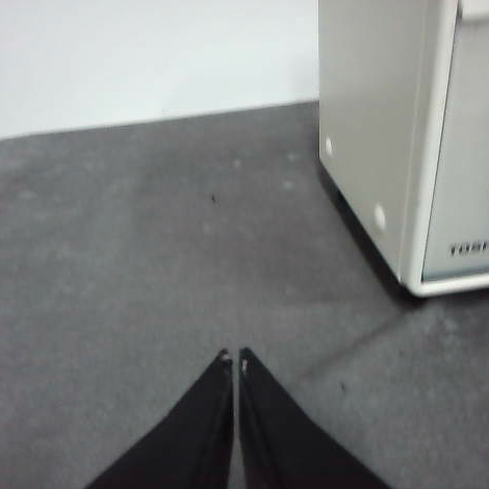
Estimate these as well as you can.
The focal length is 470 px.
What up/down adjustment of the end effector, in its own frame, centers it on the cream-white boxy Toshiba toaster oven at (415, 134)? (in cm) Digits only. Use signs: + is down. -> -4.4
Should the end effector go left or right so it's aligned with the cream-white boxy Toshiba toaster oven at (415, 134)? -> right
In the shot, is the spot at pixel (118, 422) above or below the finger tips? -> below
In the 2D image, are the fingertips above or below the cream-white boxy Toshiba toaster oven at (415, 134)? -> below
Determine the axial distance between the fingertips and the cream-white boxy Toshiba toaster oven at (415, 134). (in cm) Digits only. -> 11.8
